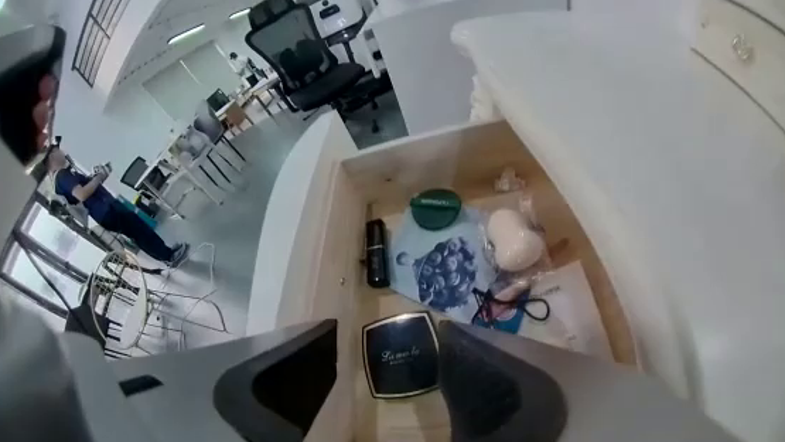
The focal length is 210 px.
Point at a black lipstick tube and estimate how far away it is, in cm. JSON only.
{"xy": [376, 252], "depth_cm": 21.7}
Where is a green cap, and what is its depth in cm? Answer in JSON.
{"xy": [436, 207], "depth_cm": 23.3}
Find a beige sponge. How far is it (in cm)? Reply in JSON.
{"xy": [512, 240], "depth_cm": 16.8}
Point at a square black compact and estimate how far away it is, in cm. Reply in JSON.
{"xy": [400, 354], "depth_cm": 15.6}
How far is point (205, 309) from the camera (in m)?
1.209
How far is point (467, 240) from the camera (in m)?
0.209
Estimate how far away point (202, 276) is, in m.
1.410
